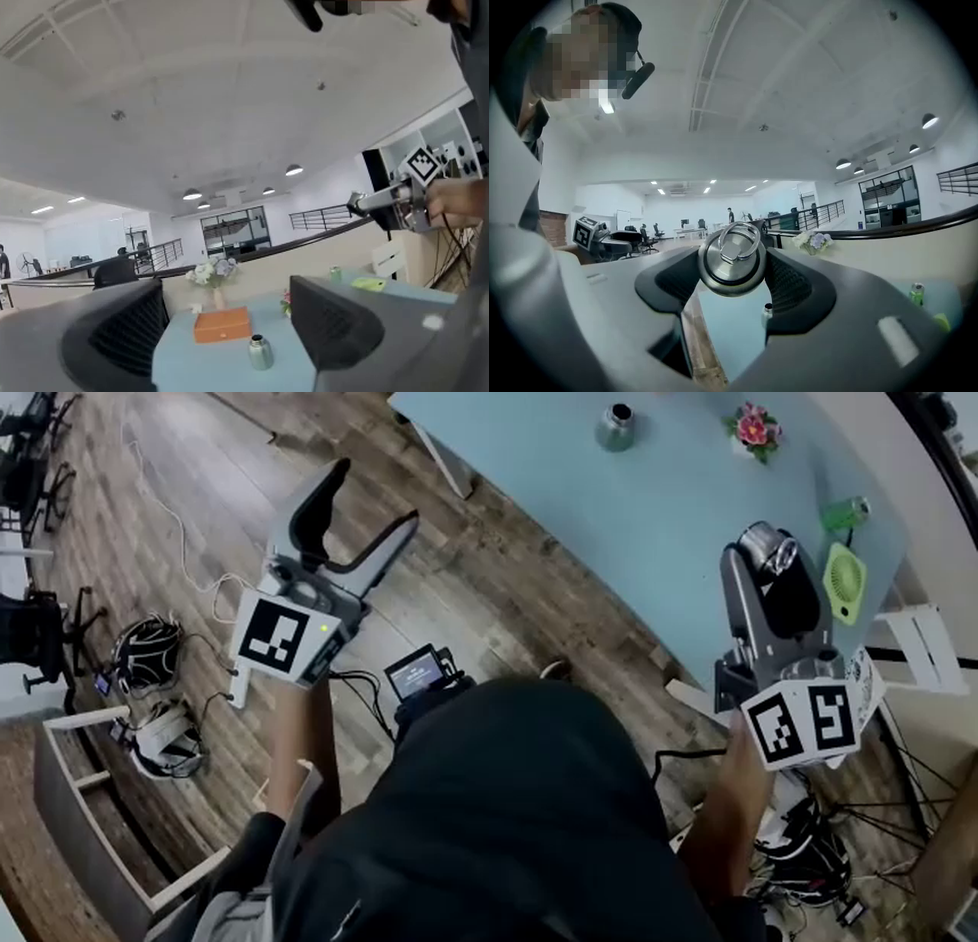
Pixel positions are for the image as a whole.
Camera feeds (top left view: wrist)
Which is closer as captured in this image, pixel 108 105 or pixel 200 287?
pixel 200 287

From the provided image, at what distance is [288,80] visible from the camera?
9.084 feet

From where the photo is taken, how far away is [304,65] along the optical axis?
251.1cm

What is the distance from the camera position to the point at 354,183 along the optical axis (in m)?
4.553

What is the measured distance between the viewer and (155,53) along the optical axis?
173.9cm

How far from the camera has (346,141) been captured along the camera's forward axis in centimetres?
431.3

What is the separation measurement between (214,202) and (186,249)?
2489mm

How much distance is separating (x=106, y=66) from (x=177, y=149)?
2.441 meters

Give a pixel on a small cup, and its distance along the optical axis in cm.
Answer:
(259, 353), 41.8 cm

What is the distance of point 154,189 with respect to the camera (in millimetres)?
5021

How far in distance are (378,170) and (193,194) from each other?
199.96 inches

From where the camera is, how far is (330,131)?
4.257m

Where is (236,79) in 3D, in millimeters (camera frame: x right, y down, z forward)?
(-89, -1967, 2569)

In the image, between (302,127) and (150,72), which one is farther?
(302,127)

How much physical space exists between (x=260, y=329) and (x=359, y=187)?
4970 millimetres

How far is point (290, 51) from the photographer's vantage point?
7.339 ft

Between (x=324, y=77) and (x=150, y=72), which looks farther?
(x=324, y=77)

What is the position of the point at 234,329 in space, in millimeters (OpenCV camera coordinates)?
(-28, 556, 611)
